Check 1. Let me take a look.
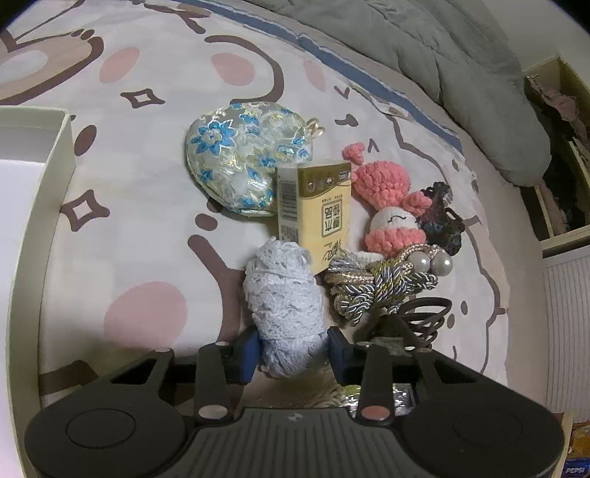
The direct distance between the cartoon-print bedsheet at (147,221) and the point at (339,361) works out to 13.0 cm.
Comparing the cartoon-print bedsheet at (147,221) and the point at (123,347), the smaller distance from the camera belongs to the point at (123,347).
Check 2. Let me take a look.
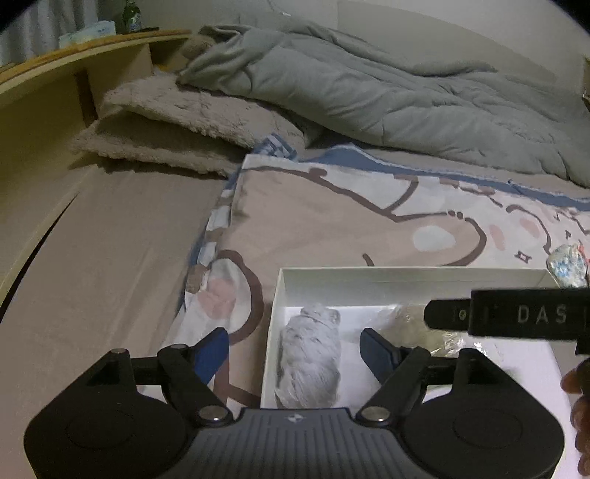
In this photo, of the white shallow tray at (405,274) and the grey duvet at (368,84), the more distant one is the grey duvet.
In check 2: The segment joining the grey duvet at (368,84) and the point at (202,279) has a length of 51.2 cm.
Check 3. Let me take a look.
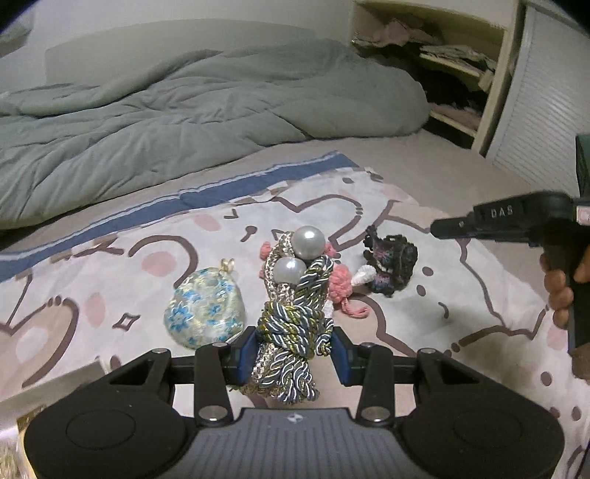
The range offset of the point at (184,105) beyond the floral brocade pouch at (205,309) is 32.8 cm.
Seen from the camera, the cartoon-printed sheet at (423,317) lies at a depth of 32.4 cm.
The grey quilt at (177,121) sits 52.4 cm from the camera.
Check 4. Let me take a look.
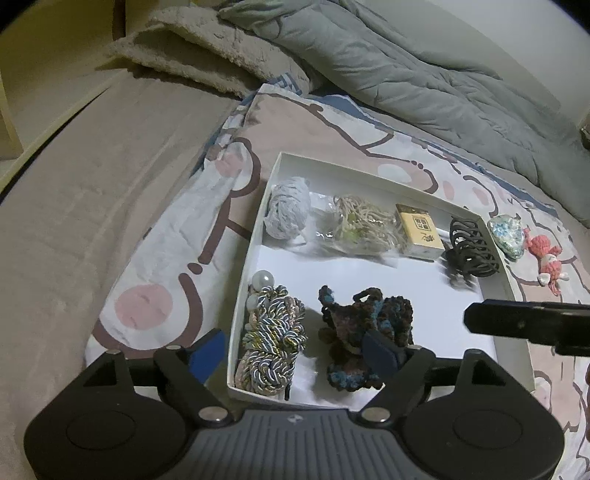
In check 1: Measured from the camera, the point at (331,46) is 34.1 cm away.
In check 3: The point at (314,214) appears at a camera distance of 45.7 cm.
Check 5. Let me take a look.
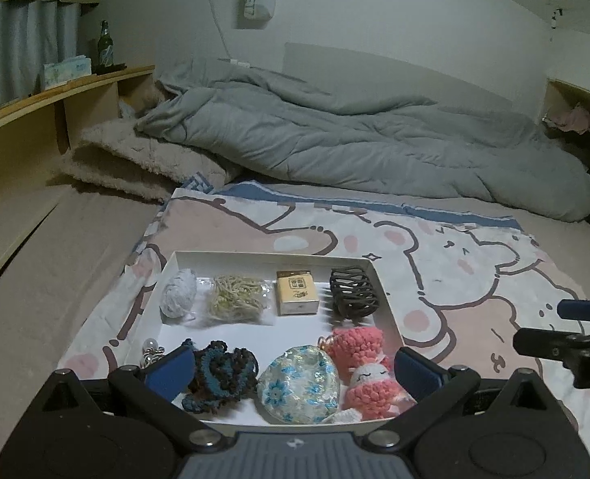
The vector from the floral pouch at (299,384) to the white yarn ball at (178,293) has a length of 19.7 cm.
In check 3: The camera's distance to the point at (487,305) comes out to 34.5 cm.
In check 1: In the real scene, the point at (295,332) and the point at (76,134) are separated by 19.2 cm, point to point.
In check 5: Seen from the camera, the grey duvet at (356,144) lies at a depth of 85.6 cm.
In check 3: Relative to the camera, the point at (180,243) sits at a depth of 36.2 cm.
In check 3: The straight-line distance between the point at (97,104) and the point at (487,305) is 101.6 cm.
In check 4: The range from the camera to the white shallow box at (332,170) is 32.4 cm.
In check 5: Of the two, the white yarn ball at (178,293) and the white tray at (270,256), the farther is the white tray.
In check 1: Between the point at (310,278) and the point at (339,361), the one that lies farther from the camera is the point at (310,278).
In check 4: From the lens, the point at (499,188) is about 49.5 cm away.
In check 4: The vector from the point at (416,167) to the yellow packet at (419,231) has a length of 20.2 cm.
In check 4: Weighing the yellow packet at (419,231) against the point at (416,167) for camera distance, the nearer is the yellow packet at (419,231).
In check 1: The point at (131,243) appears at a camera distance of 13.7 cm.
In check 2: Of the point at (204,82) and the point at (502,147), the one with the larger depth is the point at (502,147).
